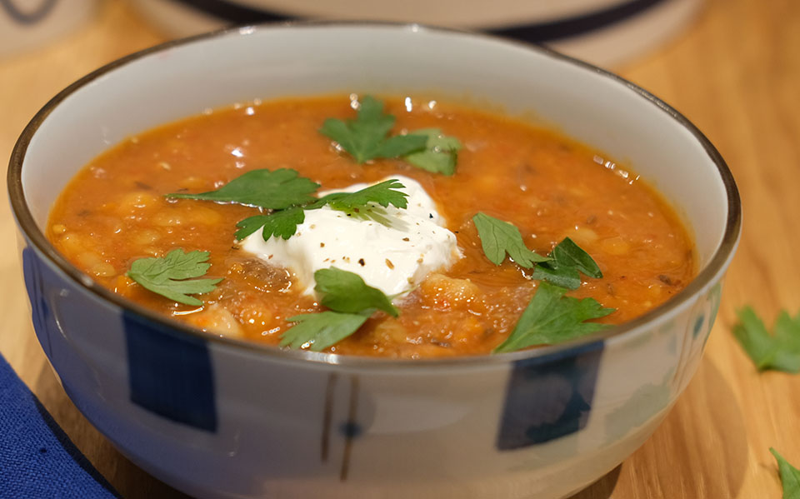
Query: Length of the dollop of sour cream @ (365, 243) (cm)?
Result: 4.2
Query: Tell me how long the herb garnish @ (334, 201) is, end to end. Answer in cm.
Result: 3.6
Query: Tell me the actual length of the cilantro leaf @ (260, 190). Answer in cm.
Result: 3.3
Query: Depth to the cilantro leaf @ (260, 190), please. Answer in cm.
Result: 30.1
